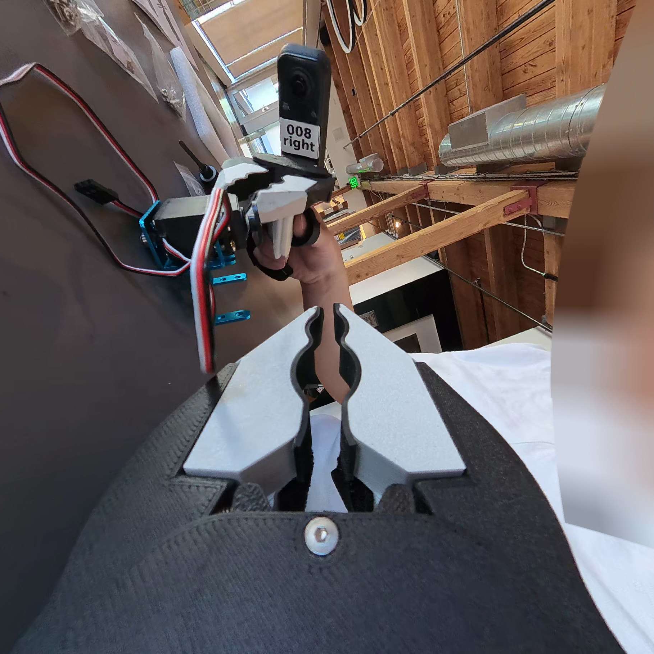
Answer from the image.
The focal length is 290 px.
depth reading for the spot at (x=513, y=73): 113 inches.
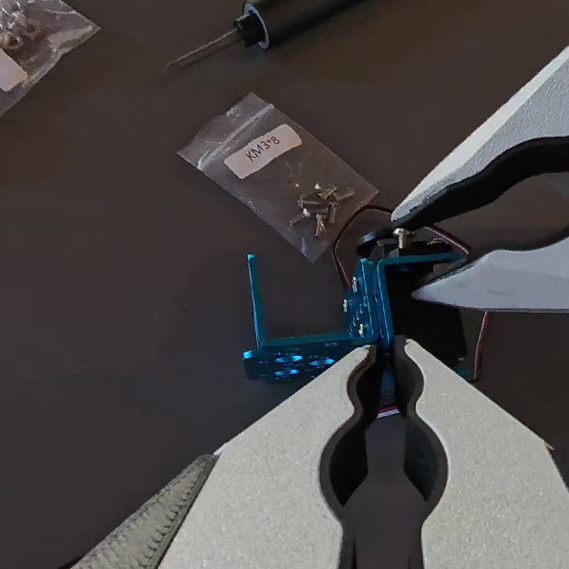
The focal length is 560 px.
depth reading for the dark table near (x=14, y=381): 8 inches.
